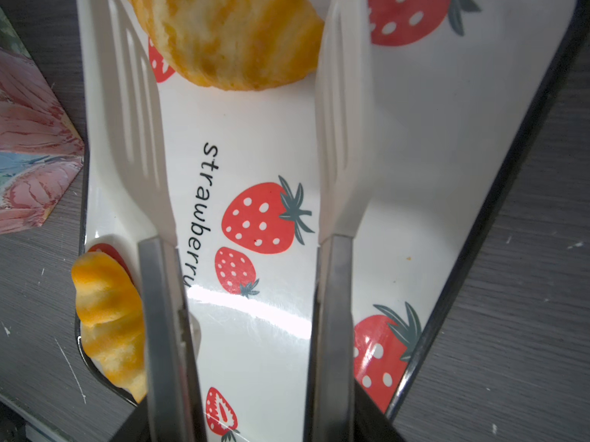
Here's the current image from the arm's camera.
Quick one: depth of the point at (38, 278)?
24.6 centimetres
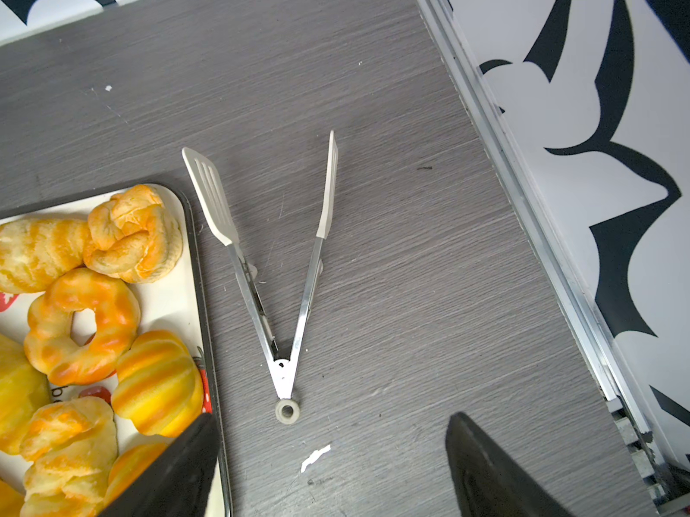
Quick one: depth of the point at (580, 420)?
28.6 centimetres
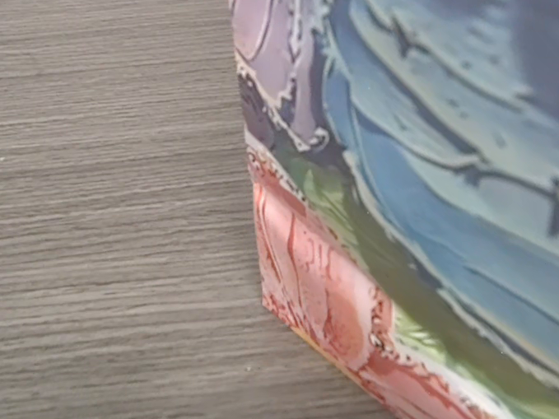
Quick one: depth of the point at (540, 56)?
6.2 centimetres
